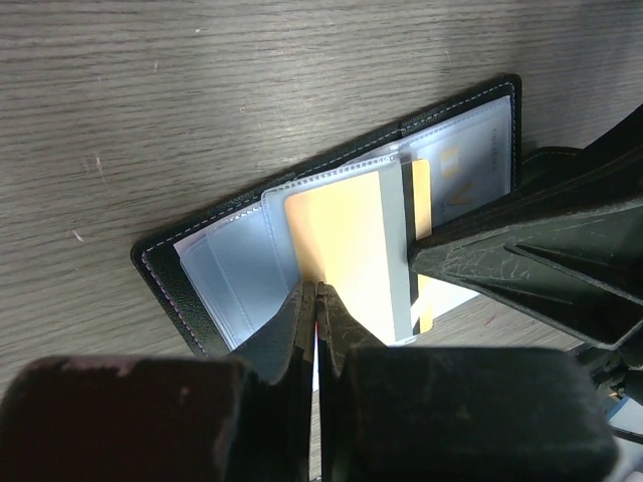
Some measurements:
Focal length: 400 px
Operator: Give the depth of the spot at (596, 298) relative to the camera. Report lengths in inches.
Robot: 5.8 inches
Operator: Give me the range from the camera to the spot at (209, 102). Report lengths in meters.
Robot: 0.113 meters
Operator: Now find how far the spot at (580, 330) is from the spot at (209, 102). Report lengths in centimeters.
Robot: 15.2 centimeters
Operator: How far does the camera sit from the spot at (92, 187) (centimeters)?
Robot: 11.0 centimeters
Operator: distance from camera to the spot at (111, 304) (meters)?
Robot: 0.126 meters
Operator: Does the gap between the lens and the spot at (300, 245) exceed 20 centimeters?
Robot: No
